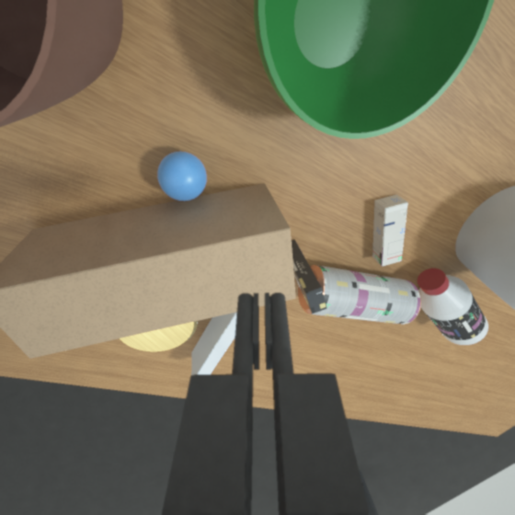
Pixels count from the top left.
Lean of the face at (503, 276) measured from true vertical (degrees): 2
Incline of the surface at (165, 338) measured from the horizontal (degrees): 0
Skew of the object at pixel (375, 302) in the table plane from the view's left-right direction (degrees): 17
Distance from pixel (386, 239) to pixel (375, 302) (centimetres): 7
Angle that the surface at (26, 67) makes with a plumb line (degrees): 90
